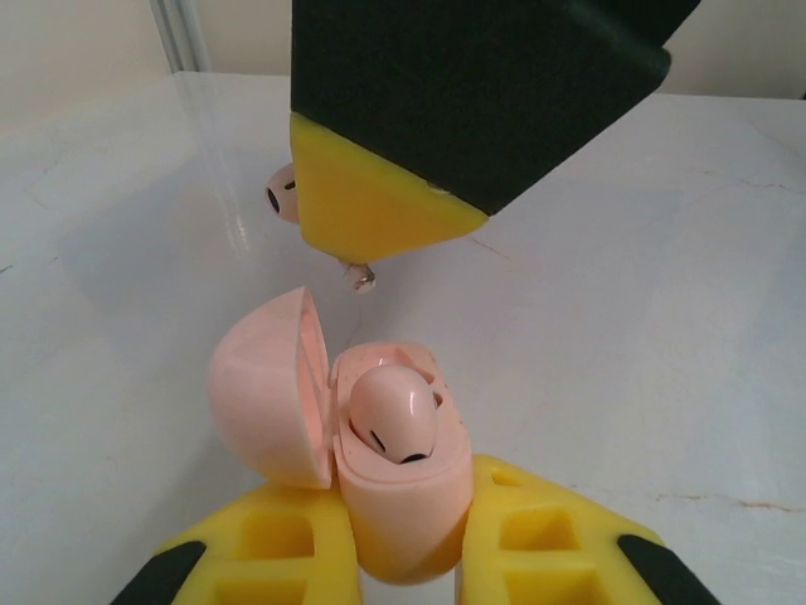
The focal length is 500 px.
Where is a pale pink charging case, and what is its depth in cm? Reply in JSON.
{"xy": [278, 406], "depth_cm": 6.2}
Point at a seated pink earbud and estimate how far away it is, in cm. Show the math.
Location: (393, 403)
Endpoints: (393, 366), (393, 461)
Apparent size = 461 − 366 = 95 px
Real size ≈ 1.4 cm
Depth = focal length × real size ÷ apparent size = 500 × 1.4 ÷ 95 = 7.4 cm
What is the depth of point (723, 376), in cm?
18.5
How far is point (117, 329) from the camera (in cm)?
22.5
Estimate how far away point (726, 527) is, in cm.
14.1
